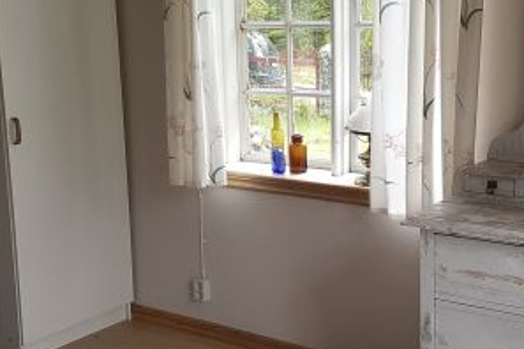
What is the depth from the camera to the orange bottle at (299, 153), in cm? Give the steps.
Opposite edges: (297, 133), (298, 174)
Physical size across the line of sight ≈ 15.6 cm
Size in the image = √((298 − 297)² + (174 − 133)²) = 41 px
Focal length ≈ 860 px
Depth = focal length × physical size ÷ size in the image = 860 × 15.6 ÷ 41 = 327.2 cm
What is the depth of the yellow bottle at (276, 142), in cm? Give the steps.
Opposite edges: (276, 110), (278, 175)
Physical size across the line of sight ≈ 25.0 cm
Size in the image = √((278 − 276)² + (175 − 110)²) = 65 px
Depth = focal length × physical size ÷ size in the image = 860 × 25.0 ÷ 65 = 330.8 cm
